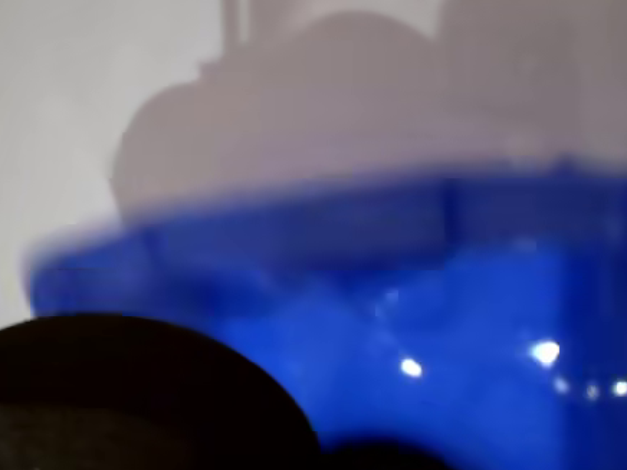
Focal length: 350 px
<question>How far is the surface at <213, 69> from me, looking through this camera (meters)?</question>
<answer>Roughly 0.143 m.</answer>
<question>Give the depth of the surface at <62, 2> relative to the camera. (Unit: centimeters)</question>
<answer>Roughly 14.7 cm.</answer>
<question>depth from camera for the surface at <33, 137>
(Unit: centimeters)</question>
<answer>Roughly 17.4 cm.</answer>
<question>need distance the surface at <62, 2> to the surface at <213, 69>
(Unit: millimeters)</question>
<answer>Roughly 74 mm.</answer>
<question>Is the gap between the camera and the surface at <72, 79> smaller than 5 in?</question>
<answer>No.</answer>
